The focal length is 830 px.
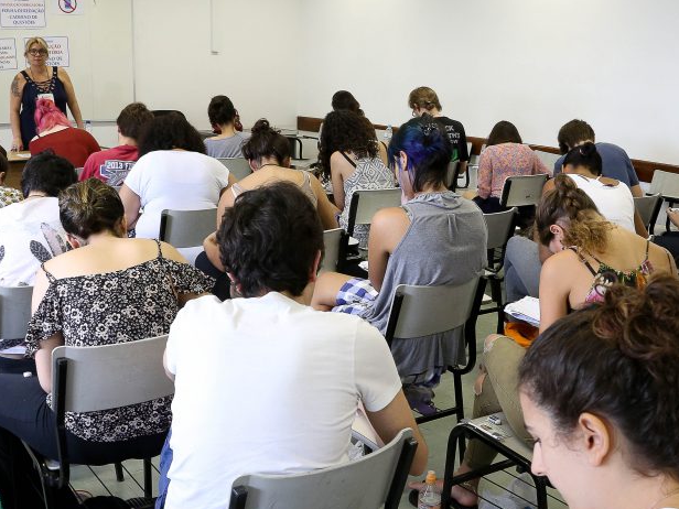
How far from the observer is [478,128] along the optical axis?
7760 millimetres

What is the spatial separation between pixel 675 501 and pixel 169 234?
350cm

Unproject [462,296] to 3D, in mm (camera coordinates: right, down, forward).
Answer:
(450, 156, 3012)

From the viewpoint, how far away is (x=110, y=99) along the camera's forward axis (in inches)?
347

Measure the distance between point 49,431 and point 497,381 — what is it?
4.51 feet

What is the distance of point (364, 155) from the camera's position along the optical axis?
199 inches

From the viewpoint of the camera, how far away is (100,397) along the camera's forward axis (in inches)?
89.0

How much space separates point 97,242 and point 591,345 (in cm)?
175

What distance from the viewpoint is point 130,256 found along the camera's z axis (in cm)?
238

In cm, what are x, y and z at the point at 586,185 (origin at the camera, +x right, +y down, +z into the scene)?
(117, -33, 392)

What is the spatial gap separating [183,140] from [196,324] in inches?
118

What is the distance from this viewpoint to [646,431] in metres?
0.99

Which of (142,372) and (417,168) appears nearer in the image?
(142,372)

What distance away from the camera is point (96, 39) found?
8.66m

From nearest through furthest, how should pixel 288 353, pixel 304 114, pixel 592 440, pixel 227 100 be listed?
pixel 592 440, pixel 288 353, pixel 227 100, pixel 304 114

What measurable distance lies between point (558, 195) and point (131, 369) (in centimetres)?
149

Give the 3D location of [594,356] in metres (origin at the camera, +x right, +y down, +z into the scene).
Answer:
(0.31, 0.13, 1.01)

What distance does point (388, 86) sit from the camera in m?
8.74

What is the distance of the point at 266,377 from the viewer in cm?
157

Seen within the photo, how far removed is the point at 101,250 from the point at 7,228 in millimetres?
919

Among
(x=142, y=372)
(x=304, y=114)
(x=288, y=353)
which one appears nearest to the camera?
(x=288, y=353)

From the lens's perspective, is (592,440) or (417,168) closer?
(592,440)

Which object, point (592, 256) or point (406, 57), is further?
point (406, 57)
